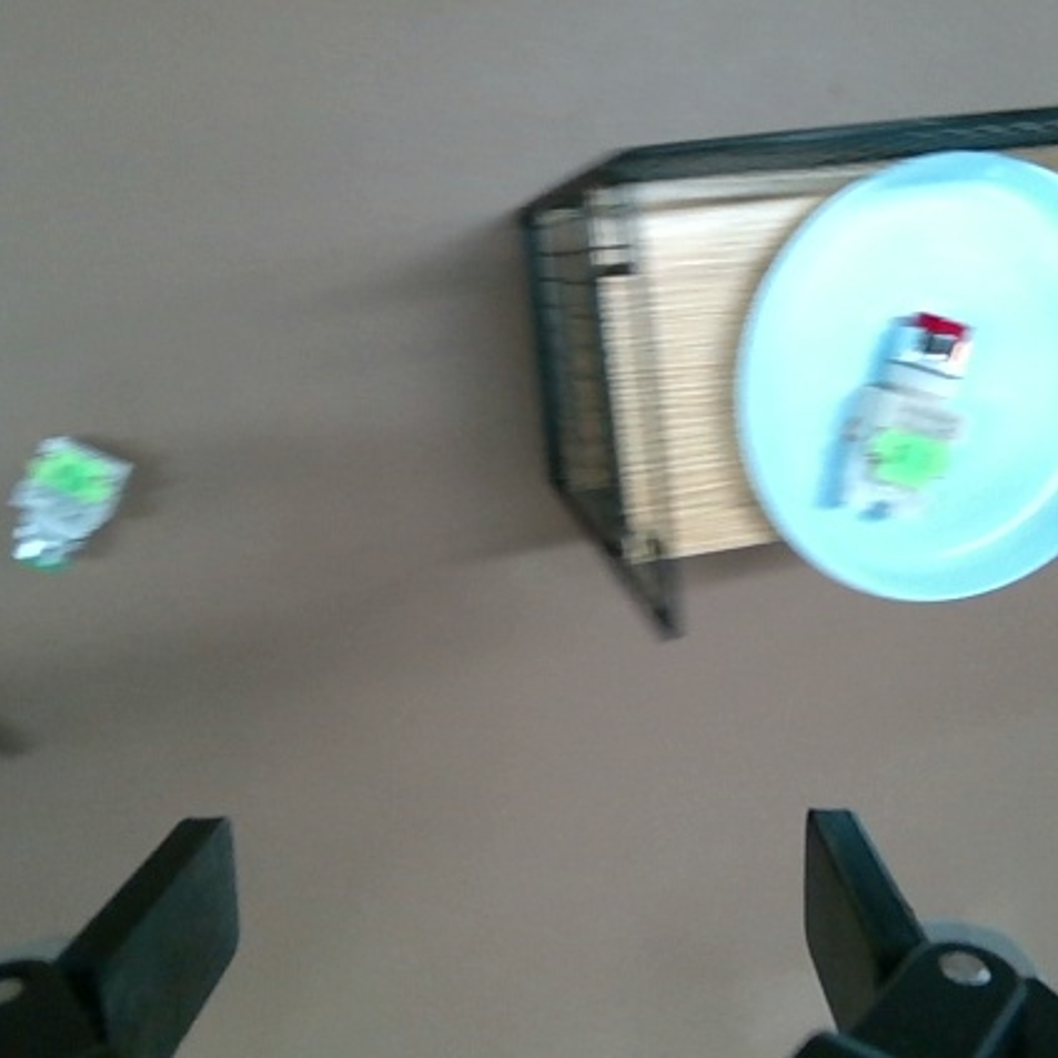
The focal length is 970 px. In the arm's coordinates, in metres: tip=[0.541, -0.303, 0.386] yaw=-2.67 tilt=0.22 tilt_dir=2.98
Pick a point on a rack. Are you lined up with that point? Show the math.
Rack: pixel (679, 360)
Going straight down, the gripper lands at: (442, 436)
Error right in the image ≈ 0.090 m
Error up in the image ≈ 0.055 m
Image right, in the arm's axes = (cos(yaw), sin(yaw)) = (cos(-2.67), sin(-2.67)) = (-0.891, -0.454)
Image up, in the arm's axes = (-sin(yaw), cos(yaw)) = (0.454, -0.891)
Move = error right * image right + error up * image up = 0.090 * (-0.891, -0.454) + 0.055 * (0.454, -0.891) = (-0.055, -0.090) m
Goal = tip + move = (0.541, -0.303) + (-0.055, -0.090) = (0.486, -0.393) m
Distance to move = sqrt((-0.055)^2 + (-0.090)^2) = 0.105 m
Lined up (within 0.02 m)? 0.105 >= 0.02, so no
